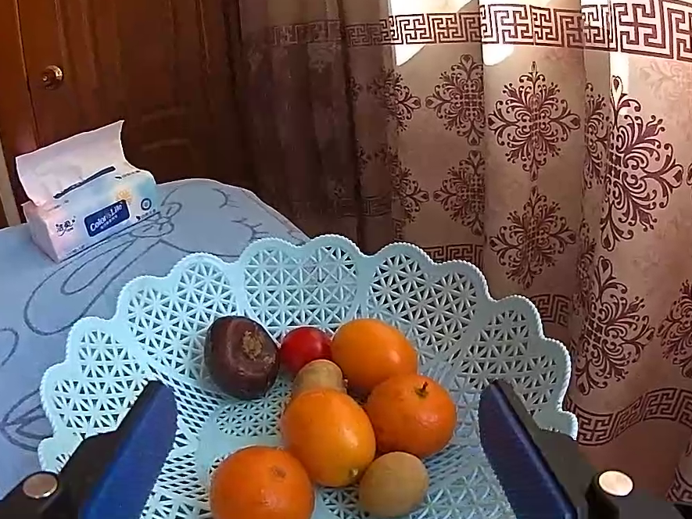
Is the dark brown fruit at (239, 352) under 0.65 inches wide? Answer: no
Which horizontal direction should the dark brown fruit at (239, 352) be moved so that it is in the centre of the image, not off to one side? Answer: right
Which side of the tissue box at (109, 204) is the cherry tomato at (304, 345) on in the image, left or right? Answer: right
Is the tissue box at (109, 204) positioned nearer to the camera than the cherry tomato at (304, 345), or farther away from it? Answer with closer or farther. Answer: farther
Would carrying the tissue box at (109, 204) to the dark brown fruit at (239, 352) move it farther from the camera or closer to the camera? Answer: closer
